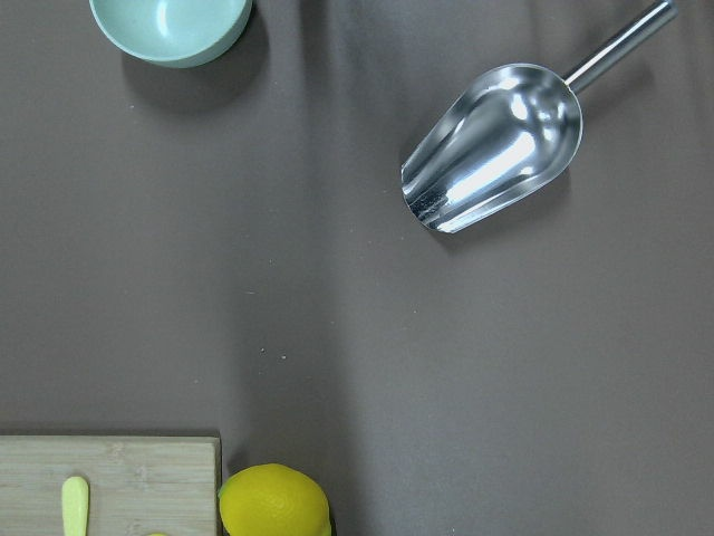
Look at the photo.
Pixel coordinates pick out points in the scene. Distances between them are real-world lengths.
dist the point at <644, 286> to the point at <298, 442>: 31.3 centimetres.
dist the point at <655, 97> to the point at <268, 469>: 43.5 centimetres.
dist the point at <45, 200> to the point at <434, 221>: 35.0 centimetres.
the point at <655, 97> depth value: 42.5 centimetres.
depth of the point at <644, 286>: 41.8 centimetres.
